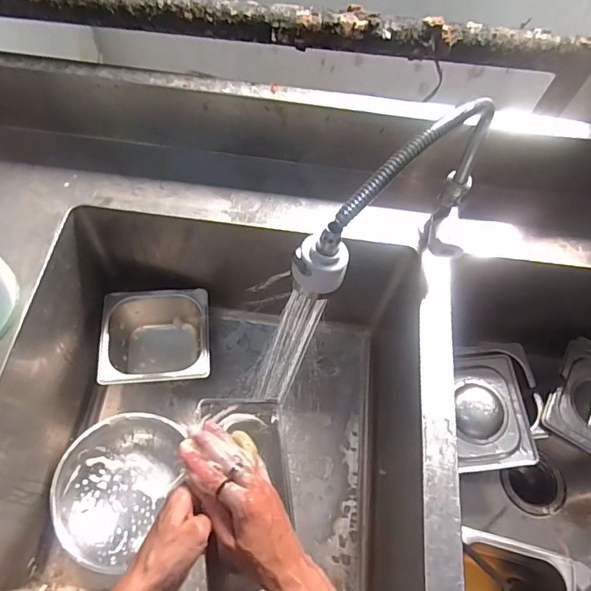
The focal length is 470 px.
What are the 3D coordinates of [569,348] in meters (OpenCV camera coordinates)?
(0.476, 0.093, 0.819)

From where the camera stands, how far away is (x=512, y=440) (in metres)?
0.745

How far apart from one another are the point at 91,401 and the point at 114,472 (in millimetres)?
126

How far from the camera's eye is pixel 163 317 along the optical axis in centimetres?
89.0

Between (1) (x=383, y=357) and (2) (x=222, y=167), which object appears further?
(1) (x=383, y=357)

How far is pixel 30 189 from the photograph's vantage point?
671 millimetres

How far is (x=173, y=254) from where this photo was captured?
76.6 centimetres

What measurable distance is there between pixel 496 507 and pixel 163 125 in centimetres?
81.8

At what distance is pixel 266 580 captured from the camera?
0.391m

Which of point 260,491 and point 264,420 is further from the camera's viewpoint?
point 264,420

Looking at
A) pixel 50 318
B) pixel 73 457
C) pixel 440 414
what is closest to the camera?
pixel 440 414

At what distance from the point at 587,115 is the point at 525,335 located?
1.237ft

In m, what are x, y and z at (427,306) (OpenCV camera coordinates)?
(0.176, 0.015, 0.629)

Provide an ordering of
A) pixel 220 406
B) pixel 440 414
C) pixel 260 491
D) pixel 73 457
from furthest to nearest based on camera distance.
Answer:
pixel 73 457, pixel 440 414, pixel 220 406, pixel 260 491

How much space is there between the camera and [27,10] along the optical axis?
0.606 m

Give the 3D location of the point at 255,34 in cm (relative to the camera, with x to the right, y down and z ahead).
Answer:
(-5.2, -33.6, 60.5)

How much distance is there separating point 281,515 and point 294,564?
3.9cm

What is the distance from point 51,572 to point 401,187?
2.752 ft

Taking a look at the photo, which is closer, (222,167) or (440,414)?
(440,414)

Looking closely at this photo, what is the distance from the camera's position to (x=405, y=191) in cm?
85.3

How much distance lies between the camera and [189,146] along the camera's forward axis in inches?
27.62

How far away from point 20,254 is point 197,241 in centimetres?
23.6

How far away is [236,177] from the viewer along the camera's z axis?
73.1 centimetres
